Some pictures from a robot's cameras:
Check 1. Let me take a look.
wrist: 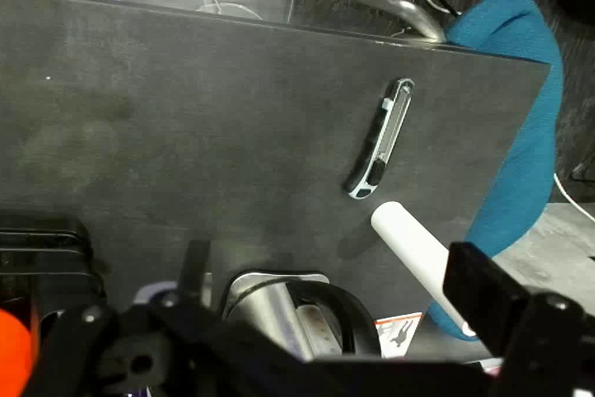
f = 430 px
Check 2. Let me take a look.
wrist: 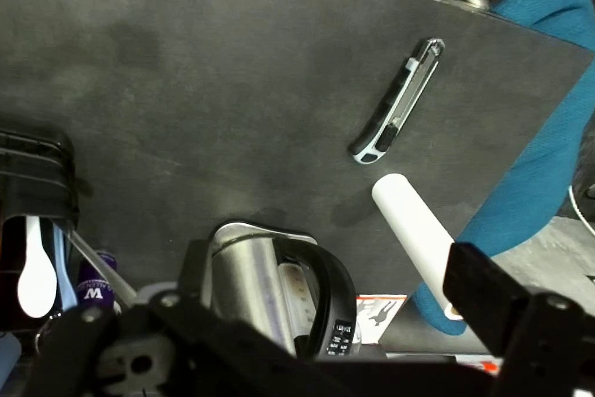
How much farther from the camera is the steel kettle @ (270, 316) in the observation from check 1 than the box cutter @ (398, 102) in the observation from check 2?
0.08 m
